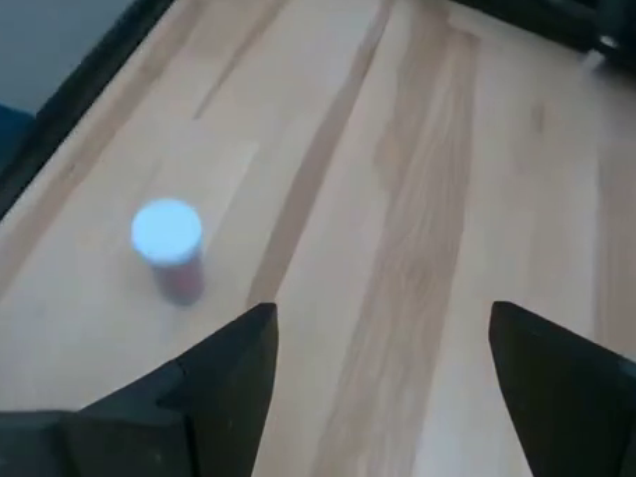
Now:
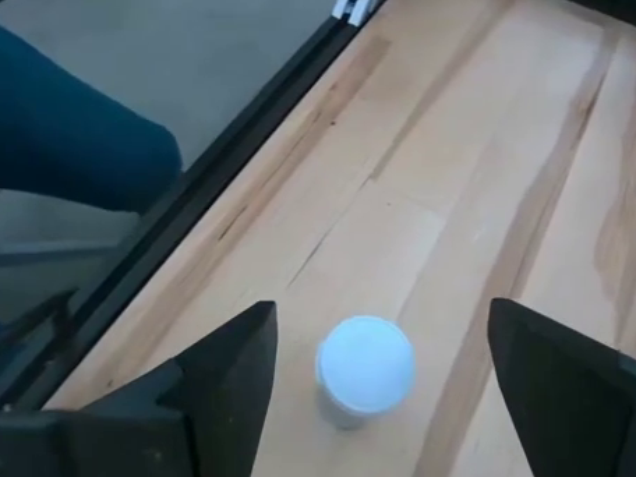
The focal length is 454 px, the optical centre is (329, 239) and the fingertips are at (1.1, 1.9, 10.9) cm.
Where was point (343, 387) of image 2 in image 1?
[150, 246]
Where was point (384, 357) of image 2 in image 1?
[179, 222]
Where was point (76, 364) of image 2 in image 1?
out of view
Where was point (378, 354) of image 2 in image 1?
[176, 223]
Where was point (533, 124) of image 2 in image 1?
[329, 62]
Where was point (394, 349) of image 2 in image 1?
[187, 218]
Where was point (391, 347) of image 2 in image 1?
[185, 217]
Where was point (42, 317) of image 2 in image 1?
out of view
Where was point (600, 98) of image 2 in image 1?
[381, 42]
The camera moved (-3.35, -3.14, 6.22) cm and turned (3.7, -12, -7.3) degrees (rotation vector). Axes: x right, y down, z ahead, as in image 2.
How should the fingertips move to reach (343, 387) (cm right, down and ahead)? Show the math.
In image 1: (150, 246)
Lens distortion: small
Corrected for the turn = (150, 246) rotated by (-3.7, 12, 7.3) degrees = (251, 258)
Shift in y = 258 - 387 = -129 px
Pixels from centre = 258 - 239 = 19 px
Depth = (focal length × move down - pixels from centre × move ahead) / shift = (454 × (-3.14) - 19 × 6.22) / (-129) = (-1425.56 - 118.18) / (-129) = -1543.74 / (-129) = 12.0 cm
Right of the camera = (x - centre x) × depth / focal length = (343 - 329) × 12.0 / 454 = 0.4 cm
Down from the camera = (y - centre y) × depth / focal length = (387 - 239) × 12.0 / 454 = 3.9 cm
From the fingertips = (right, down, depth) - fingertips = (0.4, 3.9, 12.0) - (1.1, 1.9, 10.9) = (-0.7, 2.0, 1.1) cm
Is that point where the fingertips would close? no
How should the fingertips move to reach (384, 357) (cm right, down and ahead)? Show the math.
In image 1: (179, 222)
Lens distortion: small
Corrected for the turn = (179, 222) rotated by (-3.7, 12, 7.3) degrees = (280, 239)
Shift in y = 239 - 357 = -118 px
Pixels from centre = 239 - 239 = 0 px
Depth = (focal length × move down - pixels from centre × move ahead) / shift = (454 × (-3.14) - 0 × 6.22) / (-118) = (-1425.56 - 0) / (-118) = -1425.56 / (-118) = 12.1 cm
Right of the camera = (x - centre x) × depth / focal length = (384 - 329) × 12.1 / 454 = 1.5 cm
Down from the camera = (y - centre y) × depth / focal length = (357 - 239) × 12.1 / 454 = 3.1 cm
From the fingertips = (right, down, depth) - fingertips = (1.5, 3.1, 12.1) - (1.1, 1.9, 10.9) = (0.4, 1.2, 1.2) cm
Is that point where the fingertips would close? maybe
